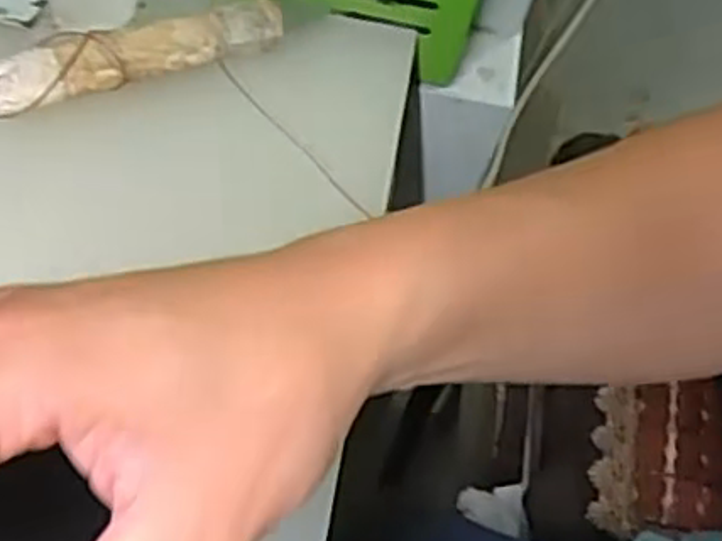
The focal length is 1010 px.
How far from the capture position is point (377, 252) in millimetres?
267

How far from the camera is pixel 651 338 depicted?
0.328 meters

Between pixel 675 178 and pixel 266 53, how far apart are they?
0.202m

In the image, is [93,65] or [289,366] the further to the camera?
[93,65]

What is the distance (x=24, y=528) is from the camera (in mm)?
245

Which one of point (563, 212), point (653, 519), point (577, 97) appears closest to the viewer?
point (563, 212)

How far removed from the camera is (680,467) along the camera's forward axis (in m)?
0.634

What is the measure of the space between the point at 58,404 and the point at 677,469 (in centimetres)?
50.2

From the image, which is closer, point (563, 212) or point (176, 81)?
point (563, 212)

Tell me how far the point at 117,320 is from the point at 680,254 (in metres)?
0.182

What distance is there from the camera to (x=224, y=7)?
459mm

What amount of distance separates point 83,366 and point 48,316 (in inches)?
0.54

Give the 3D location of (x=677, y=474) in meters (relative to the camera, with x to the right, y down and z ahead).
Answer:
(0.188, 0.123, 0.633)

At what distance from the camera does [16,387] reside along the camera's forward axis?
0.207 metres

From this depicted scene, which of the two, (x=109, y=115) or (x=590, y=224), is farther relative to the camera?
(x=109, y=115)

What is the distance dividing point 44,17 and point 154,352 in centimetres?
28.6

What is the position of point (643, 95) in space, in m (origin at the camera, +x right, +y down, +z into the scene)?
(0.447, -0.279, 1.709)

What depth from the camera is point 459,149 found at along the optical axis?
0.536 meters

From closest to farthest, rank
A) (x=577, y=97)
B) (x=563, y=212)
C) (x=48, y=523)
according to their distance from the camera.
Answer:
(x=48, y=523) → (x=563, y=212) → (x=577, y=97)

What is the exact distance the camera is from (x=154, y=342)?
22.0cm

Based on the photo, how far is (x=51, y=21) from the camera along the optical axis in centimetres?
45.0

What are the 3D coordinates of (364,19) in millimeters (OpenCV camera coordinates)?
(1, -117, 479)
